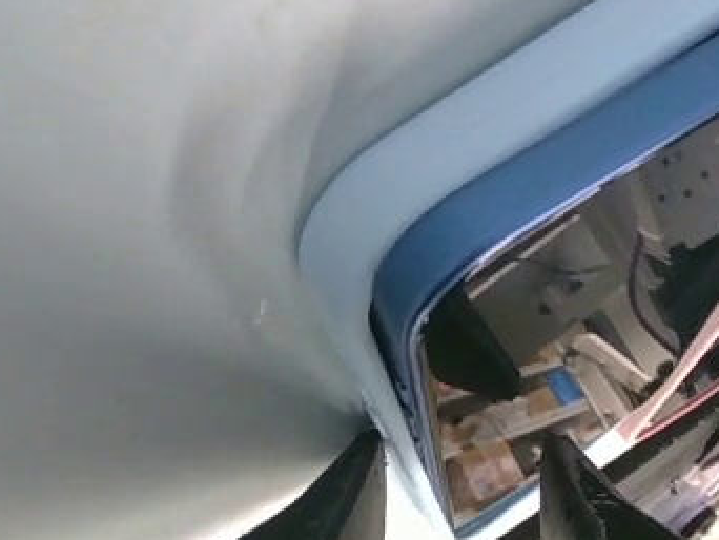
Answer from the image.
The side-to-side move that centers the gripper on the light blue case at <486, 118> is 4mm to the right.
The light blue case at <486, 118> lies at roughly 93mm from the camera.
